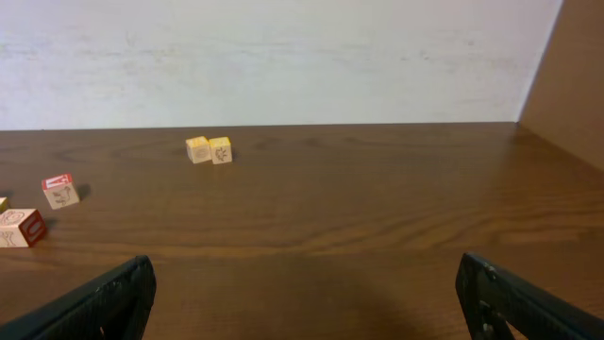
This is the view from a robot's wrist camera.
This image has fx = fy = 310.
> How far ahead of your fingertips is the red-faced cube near (x=22, y=222), counting only the way the gripper faces, in m? No need to be exact.
0.19
> The red-faced cube near (x=22, y=222) - right of the hand or not?
No
